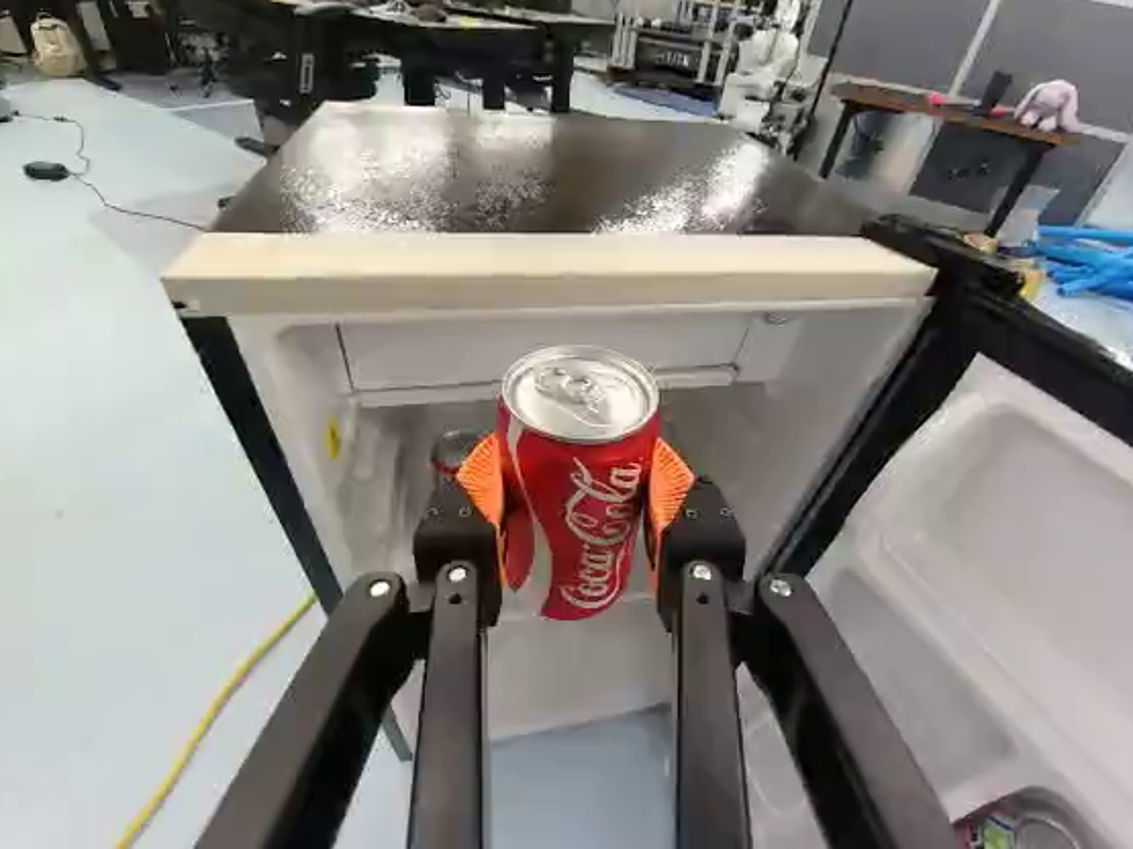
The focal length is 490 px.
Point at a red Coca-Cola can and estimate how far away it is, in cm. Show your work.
Position in the image: (578, 405)
Opposite edges: (507, 483), (646, 483)
Size in pixels = 646 - 507 = 139 px
Actual size ≈ 4.4 cm
Depth = focal length * actual size / size in pixels = 490 * 4.4 / 139 = 15.5 cm
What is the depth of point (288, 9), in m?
1.61
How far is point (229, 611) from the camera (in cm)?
85.9
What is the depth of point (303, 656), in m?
0.82
